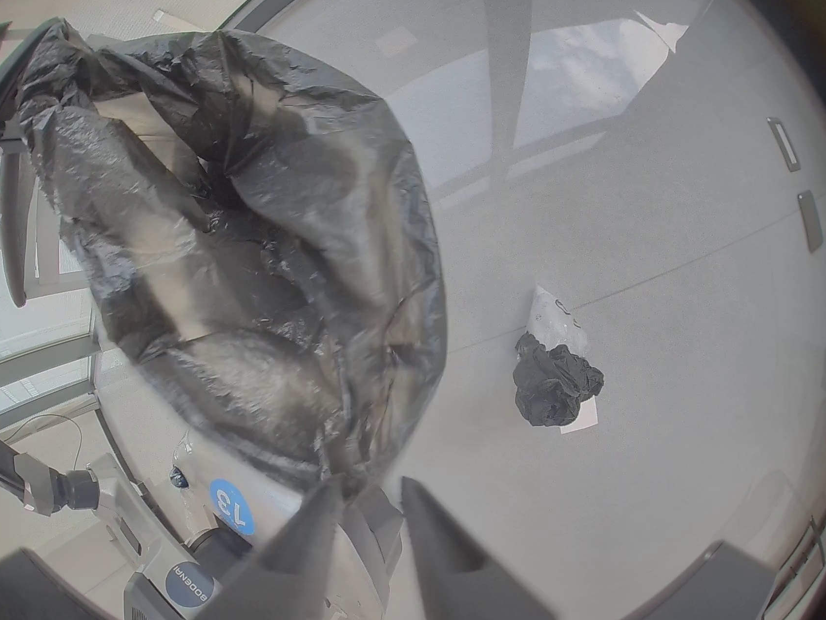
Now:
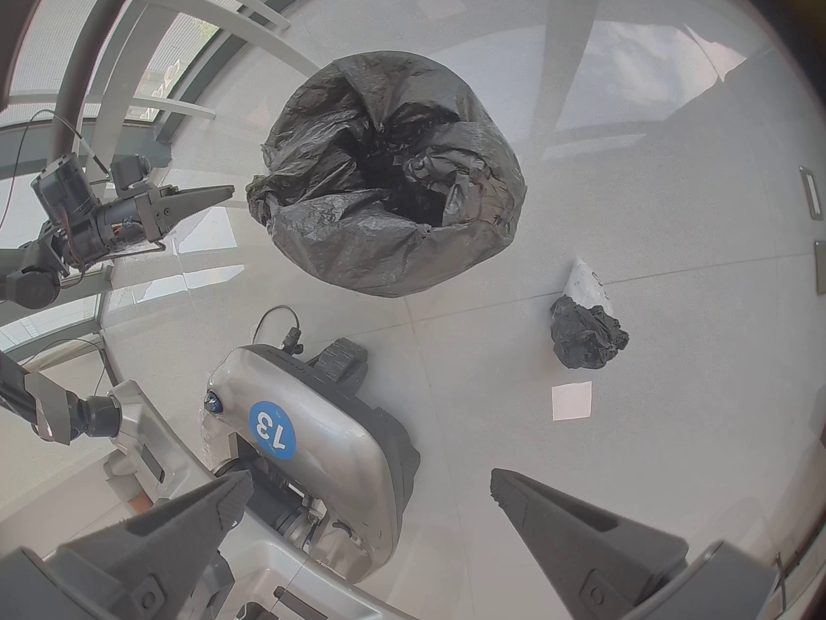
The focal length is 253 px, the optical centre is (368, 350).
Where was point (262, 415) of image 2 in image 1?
[220, 492]
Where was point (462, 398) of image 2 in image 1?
[436, 452]
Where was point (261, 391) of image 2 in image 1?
[217, 468]
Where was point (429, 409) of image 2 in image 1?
[405, 465]
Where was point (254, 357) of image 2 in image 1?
[209, 433]
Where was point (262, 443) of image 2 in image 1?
[226, 519]
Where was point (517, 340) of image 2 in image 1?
[485, 385]
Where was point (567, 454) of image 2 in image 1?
[562, 494]
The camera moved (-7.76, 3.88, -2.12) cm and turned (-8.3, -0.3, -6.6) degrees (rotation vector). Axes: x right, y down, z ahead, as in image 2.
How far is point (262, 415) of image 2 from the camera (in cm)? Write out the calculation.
In image 1: (220, 492)
Lens distortion: too large to triangulate
Depth ≈ 36.4 cm
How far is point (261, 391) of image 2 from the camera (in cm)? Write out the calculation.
In image 1: (217, 468)
Lens distortion: too large to triangulate
Depth ≈ 36.2 cm
